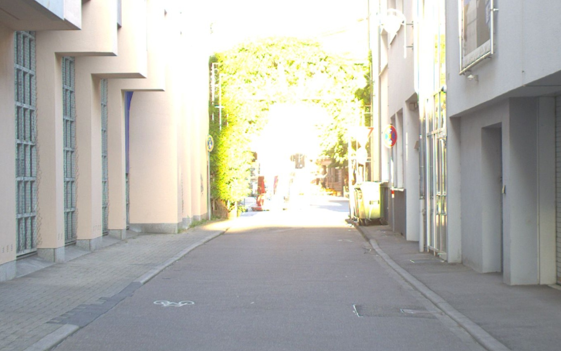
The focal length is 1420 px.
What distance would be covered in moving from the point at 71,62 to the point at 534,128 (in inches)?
358

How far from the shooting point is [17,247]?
20255mm

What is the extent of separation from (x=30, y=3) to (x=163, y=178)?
2108 centimetres

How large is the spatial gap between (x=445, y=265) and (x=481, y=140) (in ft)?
7.69

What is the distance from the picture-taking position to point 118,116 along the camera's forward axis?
112 ft

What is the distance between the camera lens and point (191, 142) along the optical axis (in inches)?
1535

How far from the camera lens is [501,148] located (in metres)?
22.5

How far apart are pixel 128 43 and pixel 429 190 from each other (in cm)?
1135

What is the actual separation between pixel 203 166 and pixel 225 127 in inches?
411

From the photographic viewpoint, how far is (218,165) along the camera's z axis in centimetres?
5096

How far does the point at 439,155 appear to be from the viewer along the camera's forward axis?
2899cm

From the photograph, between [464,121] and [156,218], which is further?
[156,218]

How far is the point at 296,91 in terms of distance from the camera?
5435 cm

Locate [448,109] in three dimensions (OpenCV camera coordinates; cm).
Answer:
(330, -129, 2777)

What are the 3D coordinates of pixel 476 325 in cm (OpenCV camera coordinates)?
(212, 160, 1525)

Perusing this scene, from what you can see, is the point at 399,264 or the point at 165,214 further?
the point at 165,214

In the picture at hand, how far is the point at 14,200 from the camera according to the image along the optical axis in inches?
789

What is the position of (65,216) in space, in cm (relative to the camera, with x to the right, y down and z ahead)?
(-374, 71, 2481)

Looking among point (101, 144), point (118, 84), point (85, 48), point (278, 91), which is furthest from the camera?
point (278, 91)

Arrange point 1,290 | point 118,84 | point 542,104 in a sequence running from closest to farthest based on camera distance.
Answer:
1. point 1,290
2. point 542,104
3. point 118,84

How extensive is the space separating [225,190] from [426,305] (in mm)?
36327

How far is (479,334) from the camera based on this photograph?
1463 cm

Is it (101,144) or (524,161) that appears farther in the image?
(101,144)
